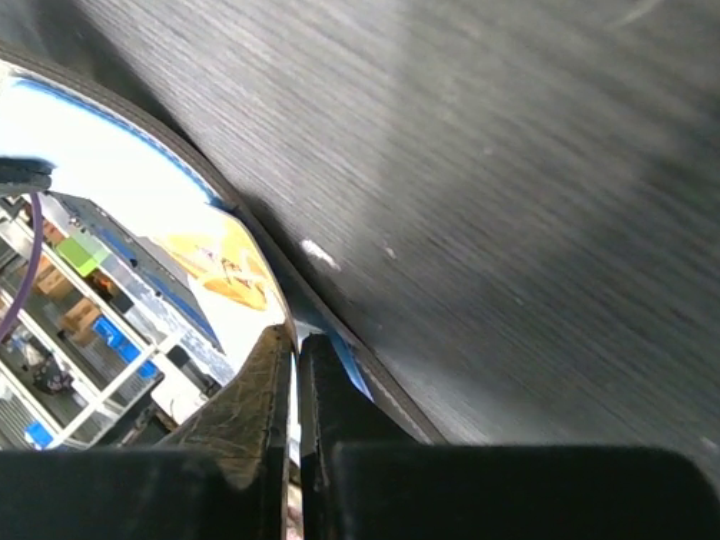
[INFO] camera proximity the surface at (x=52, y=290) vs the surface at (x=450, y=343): the surface at (x=450, y=343)
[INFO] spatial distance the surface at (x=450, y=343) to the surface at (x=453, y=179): 4.4cm
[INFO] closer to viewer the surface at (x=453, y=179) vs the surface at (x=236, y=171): the surface at (x=453, y=179)
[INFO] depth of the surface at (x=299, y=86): 7.4cm
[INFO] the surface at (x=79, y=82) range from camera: 11.3cm
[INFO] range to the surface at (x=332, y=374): 10.5cm
